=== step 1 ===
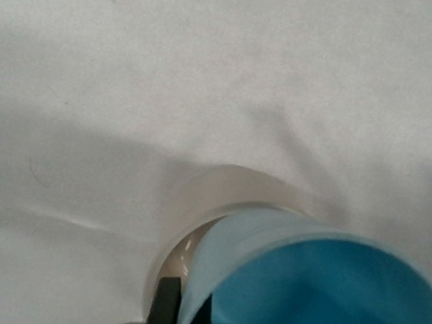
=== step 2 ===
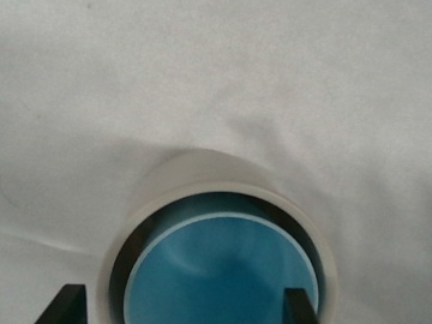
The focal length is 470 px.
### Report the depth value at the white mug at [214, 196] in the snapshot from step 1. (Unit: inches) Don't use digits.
eleven inches

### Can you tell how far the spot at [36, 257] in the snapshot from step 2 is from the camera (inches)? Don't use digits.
ten inches

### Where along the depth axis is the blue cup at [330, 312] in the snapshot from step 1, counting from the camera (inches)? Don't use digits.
seven inches

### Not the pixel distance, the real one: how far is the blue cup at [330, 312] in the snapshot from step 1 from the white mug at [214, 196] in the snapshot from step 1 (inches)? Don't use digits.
four inches

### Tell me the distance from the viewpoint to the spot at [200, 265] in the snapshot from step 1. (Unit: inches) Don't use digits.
six inches

